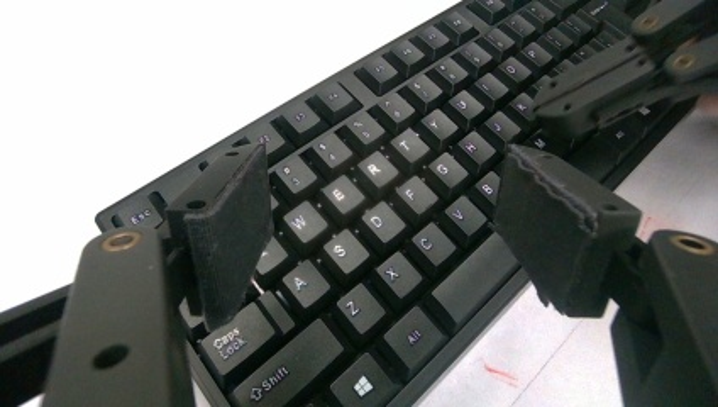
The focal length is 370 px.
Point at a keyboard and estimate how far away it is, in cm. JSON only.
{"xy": [390, 275], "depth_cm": 13.6}
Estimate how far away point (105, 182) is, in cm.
16.4
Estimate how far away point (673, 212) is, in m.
0.18
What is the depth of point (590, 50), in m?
0.20
